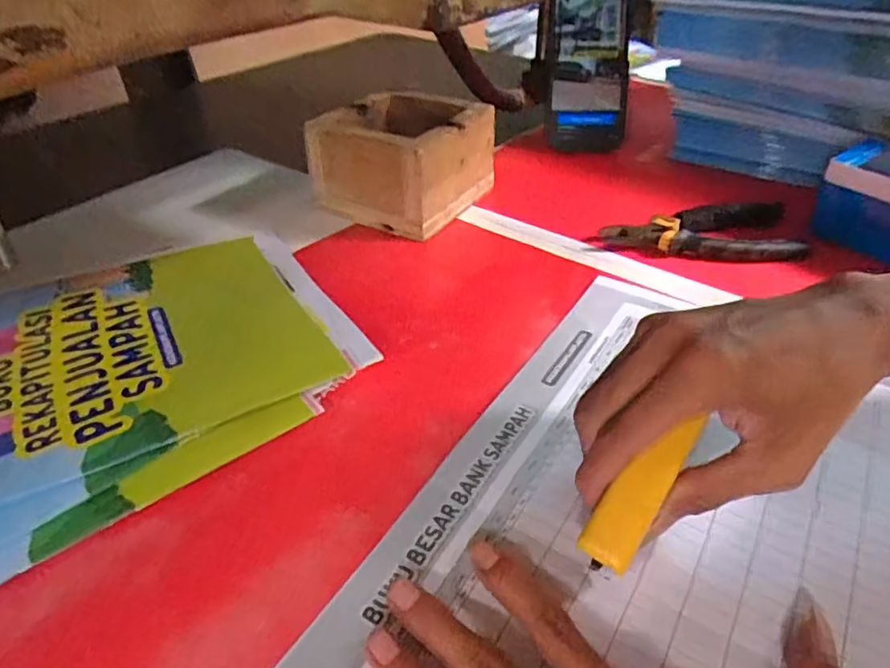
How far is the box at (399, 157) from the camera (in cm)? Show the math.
Edge pixels: (307, 166), (494, 166)
Actual size across the view ~ 16.6 cm
Size in the image = 494 - 307 = 187 px
Focal length ~ 600 px
Distance = focal length * actual size / size in the image = 600 * 16.6 / 187 = 53.3 cm
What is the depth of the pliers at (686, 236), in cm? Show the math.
Edge pixels: (591, 243), (809, 243)
Actual size across the view ~ 17.5 cm
Size in the image = 809 - 591 = 218 px
Distance = focal length * actual size / size in the image = 600 * 17.5 / 218 = 48.2 cm
